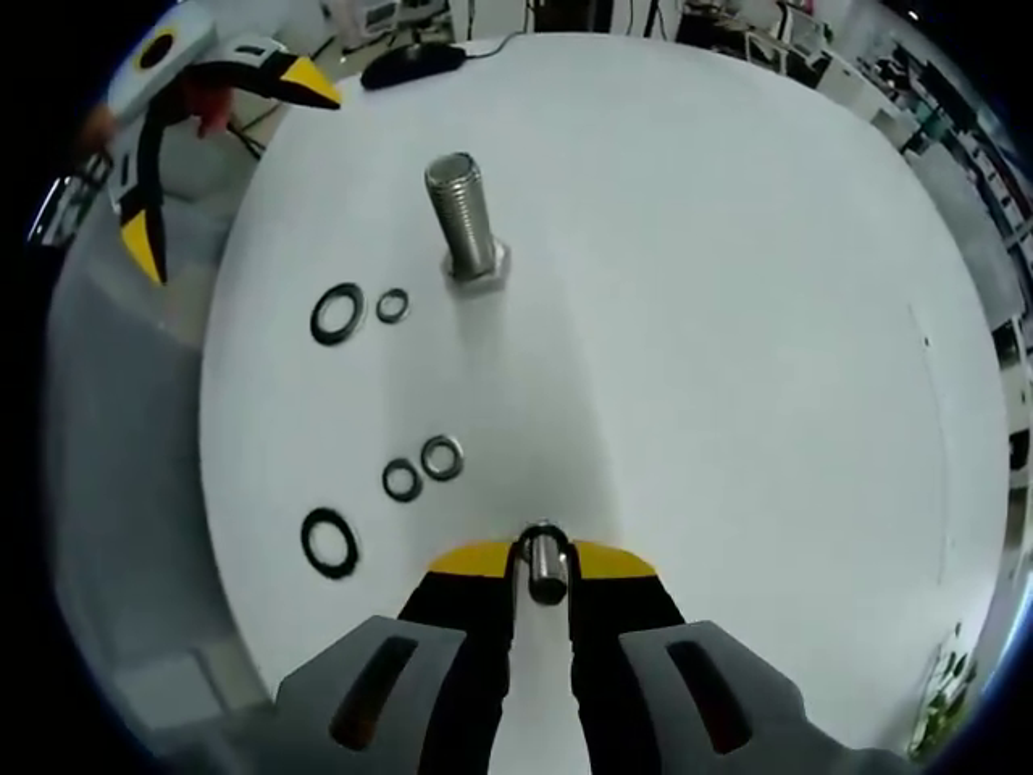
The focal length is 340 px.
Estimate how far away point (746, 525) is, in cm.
12.7
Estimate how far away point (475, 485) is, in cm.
13.6
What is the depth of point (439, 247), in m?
0.163
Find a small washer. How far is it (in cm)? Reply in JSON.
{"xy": [443, 443], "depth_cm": 14.1}
